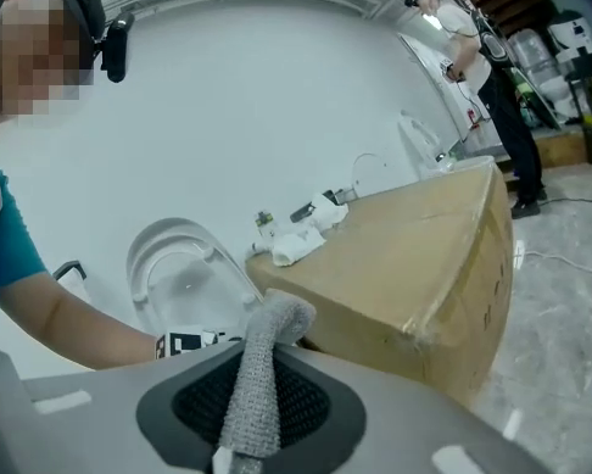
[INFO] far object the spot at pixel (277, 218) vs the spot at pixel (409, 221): the spot at pixel (277, 218)
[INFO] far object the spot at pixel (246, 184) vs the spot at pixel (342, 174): the spot at pixel (342, 174)
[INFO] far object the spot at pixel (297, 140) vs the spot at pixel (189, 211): the spot at pixel (297, 140)
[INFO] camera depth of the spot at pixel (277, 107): 0.971 metres
